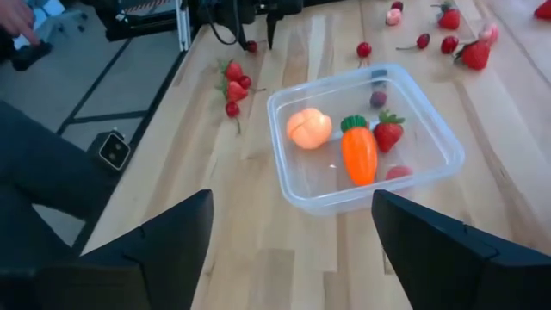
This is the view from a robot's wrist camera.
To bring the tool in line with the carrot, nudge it right.
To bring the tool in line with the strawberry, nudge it right.
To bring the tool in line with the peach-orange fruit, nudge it right.
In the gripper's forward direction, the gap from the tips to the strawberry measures 217 mm.
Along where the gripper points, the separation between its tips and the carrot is 193 mm.
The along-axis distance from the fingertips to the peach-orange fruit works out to 231 mm.
